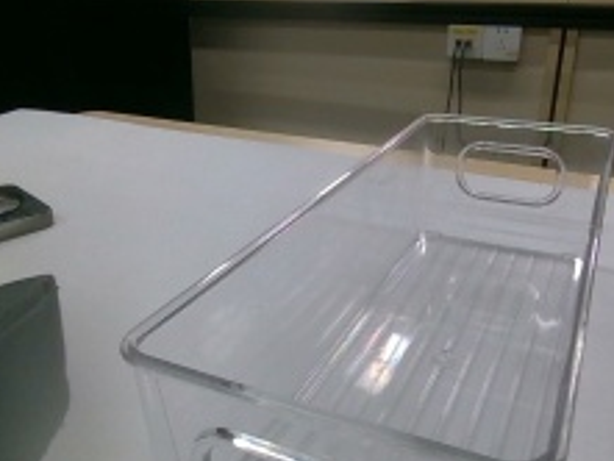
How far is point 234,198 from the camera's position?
0.43m

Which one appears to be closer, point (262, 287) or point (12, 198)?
point (262, 287)

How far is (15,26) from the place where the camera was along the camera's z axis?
1.40m

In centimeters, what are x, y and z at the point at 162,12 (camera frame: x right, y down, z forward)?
(-34.2, -51.5, 144.3)

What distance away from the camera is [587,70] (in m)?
1.41

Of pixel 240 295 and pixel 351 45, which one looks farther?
pixel 351 45

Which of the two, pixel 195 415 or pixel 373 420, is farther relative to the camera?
pixel 373 420

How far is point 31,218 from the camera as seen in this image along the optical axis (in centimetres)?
38.3

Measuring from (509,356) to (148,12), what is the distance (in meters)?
1.41

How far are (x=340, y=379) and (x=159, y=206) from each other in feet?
0.75

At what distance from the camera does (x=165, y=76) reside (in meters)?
1.50

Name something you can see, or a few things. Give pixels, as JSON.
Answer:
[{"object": "clear plastic bin", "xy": [409, 326]}]

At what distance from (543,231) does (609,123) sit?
49.63 inches

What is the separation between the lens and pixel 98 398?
235mm

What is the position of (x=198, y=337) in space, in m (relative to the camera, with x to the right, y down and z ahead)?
(-0.031, 0.030, 0.169)

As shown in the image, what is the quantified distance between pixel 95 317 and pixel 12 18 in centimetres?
135.0

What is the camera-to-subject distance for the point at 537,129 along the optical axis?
314mm

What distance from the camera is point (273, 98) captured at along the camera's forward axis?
1.80m
